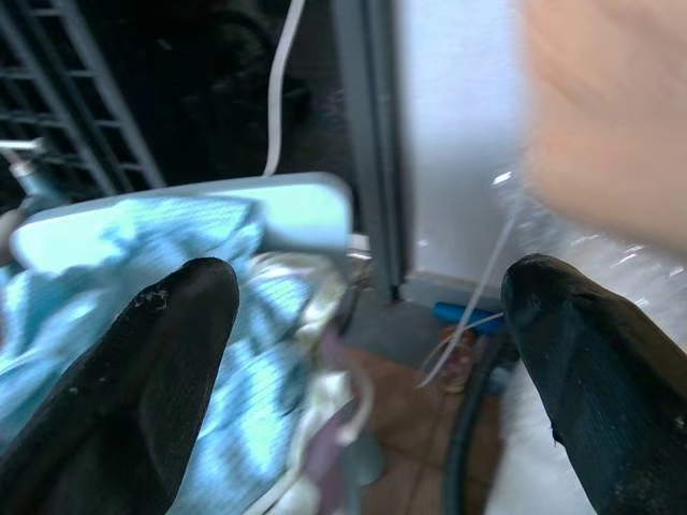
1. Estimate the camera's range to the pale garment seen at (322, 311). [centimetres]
About 33.9 cm.
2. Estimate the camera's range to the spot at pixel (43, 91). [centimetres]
About 92.0 cm.
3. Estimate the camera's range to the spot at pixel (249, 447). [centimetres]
About 27.1 cm.
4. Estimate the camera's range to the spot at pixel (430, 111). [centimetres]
About 74.5 cm.
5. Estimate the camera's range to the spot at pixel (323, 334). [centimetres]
About 32.9 cm.
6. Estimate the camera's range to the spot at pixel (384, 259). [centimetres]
About 93.6 cm.
